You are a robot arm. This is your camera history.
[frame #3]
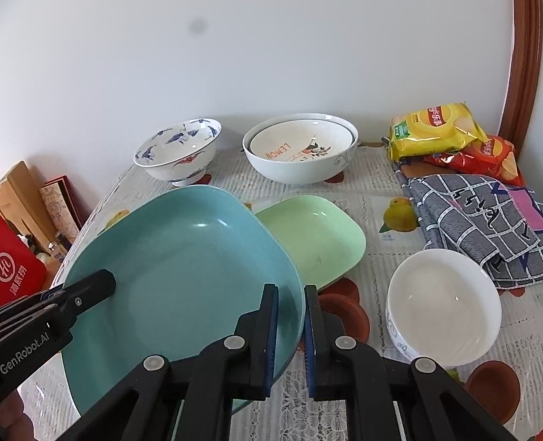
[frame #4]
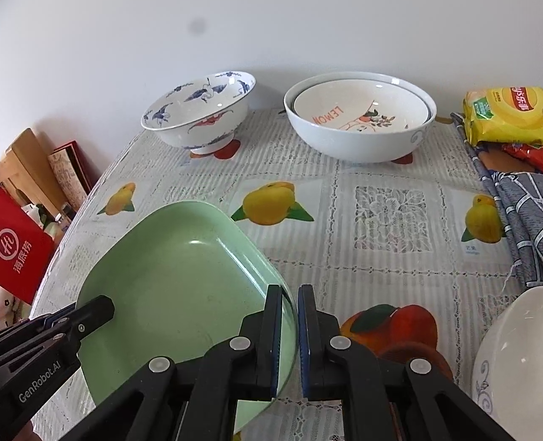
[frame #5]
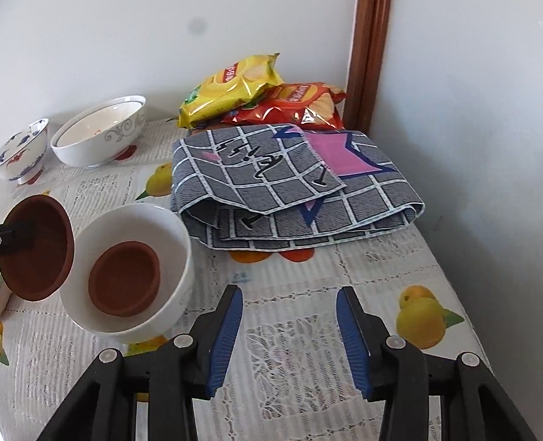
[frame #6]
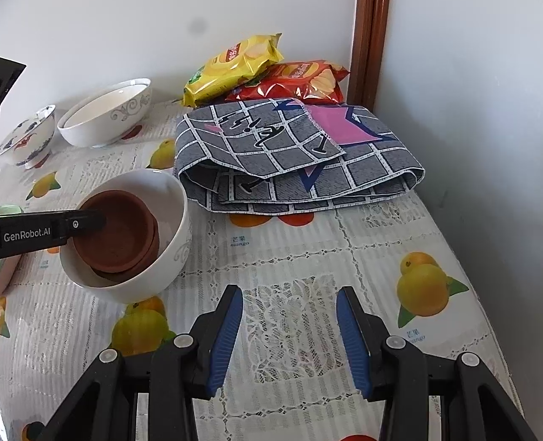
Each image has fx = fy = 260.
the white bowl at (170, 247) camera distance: 16cm
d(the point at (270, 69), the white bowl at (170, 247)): 37cm
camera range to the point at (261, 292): 20cm
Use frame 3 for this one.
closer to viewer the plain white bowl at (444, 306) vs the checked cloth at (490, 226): the plain white bowl
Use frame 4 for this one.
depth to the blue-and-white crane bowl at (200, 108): 42cm
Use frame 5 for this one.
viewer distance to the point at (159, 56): 41cm
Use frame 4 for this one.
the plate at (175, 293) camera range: 17cm
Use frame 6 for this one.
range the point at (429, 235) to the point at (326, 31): 48cm
